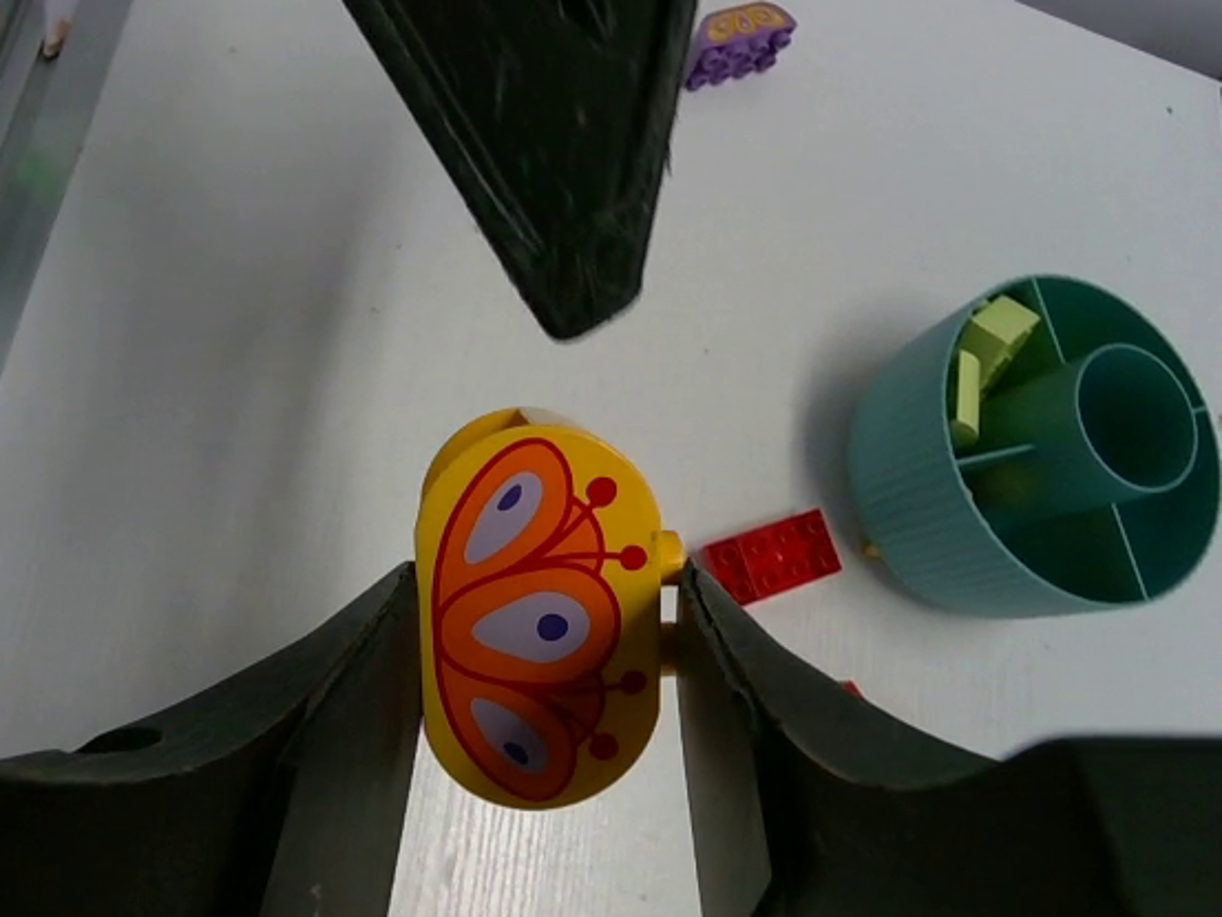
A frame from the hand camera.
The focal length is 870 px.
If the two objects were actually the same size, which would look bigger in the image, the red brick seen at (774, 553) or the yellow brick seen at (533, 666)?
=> the yellow brick
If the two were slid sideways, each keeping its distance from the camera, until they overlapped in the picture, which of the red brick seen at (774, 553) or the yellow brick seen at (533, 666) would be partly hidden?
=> the red brick
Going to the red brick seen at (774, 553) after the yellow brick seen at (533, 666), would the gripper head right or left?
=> right
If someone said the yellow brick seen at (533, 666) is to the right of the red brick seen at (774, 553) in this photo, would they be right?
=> no
